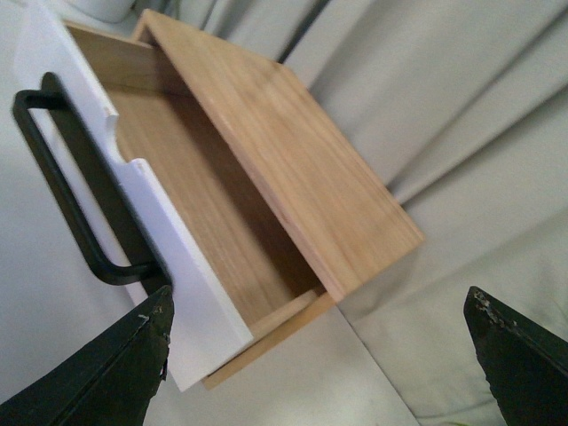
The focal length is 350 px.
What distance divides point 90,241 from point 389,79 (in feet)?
1.437

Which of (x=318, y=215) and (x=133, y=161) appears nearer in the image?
(x=133, y=161)

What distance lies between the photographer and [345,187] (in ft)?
1.312

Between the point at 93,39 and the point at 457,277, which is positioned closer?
the point at 93,39

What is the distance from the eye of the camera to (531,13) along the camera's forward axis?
0.373 m

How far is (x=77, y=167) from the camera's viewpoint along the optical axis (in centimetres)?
26.2

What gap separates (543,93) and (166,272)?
42.2 cm

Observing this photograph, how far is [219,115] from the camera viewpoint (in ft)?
1.030

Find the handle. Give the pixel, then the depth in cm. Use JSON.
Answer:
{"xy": [63, 186], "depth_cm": 22.6}

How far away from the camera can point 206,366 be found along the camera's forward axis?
0.213 m

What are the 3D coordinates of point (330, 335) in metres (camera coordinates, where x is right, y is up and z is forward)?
(0.073, -0.187, 0.556)

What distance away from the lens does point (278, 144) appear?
13.92 inches

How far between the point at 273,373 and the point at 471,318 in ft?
1.290

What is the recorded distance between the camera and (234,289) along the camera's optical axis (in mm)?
309

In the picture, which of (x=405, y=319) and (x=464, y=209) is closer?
(x=464, y=209)

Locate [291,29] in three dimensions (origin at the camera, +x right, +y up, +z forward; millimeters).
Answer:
(11, 295, 553)

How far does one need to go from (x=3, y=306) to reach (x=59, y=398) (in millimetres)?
319

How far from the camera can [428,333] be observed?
52.1 centimetres
